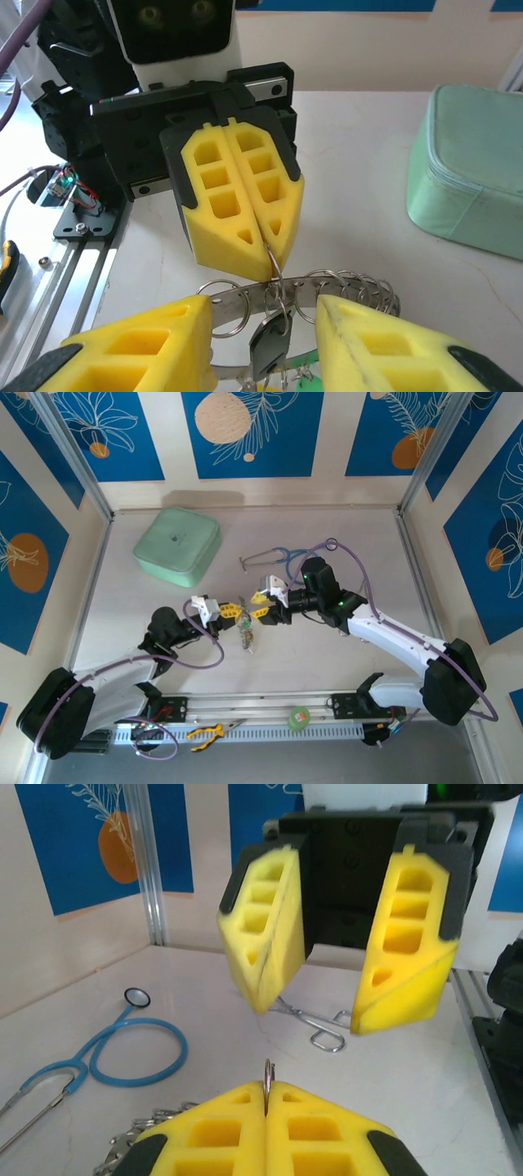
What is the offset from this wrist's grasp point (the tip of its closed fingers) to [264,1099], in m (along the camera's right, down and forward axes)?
(-0.001, -0.005, -0.015)

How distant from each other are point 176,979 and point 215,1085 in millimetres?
319

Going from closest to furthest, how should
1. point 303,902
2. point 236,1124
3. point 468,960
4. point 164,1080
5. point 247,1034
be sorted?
point 236,1124
point 303,902
point 164,1080
point 247,1034
point 468,960

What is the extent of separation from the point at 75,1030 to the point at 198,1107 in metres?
0.49

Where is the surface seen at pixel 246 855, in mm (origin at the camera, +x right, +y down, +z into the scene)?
(-6, -50, 131)

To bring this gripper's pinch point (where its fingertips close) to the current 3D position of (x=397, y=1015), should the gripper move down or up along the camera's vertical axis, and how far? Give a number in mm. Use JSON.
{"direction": "up", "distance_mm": 24}

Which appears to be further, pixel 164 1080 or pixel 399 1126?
pixel 164 1080

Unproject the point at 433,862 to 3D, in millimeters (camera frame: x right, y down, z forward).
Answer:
(57, -39, 106)

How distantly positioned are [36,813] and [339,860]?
0.66 metres

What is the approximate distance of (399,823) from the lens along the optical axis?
12.2 cm

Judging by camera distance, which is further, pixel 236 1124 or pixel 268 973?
pixel 268 973

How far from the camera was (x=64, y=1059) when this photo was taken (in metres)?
0.42

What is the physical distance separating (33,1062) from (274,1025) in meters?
0.33

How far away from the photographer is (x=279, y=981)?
4.90 inches

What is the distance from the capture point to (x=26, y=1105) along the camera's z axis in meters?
0.35

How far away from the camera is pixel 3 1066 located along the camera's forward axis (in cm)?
41.3

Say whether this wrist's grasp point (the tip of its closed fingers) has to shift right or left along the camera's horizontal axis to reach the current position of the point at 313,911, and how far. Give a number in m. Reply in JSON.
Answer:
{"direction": "right", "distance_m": 0.024}

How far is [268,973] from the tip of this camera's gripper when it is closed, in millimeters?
41

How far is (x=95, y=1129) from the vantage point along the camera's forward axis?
323 mm

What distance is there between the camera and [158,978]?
0.65m

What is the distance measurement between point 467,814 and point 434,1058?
36.3 centimetres

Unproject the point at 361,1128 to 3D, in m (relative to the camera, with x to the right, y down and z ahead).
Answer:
(0.020, 0.030, 0.065)

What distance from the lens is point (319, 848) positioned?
0.14 meters

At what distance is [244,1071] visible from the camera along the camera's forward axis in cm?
40.0

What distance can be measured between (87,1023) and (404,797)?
20.54 inches

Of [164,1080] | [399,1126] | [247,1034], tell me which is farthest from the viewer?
[247,1034]

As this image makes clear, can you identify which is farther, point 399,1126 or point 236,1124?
point 399,1126
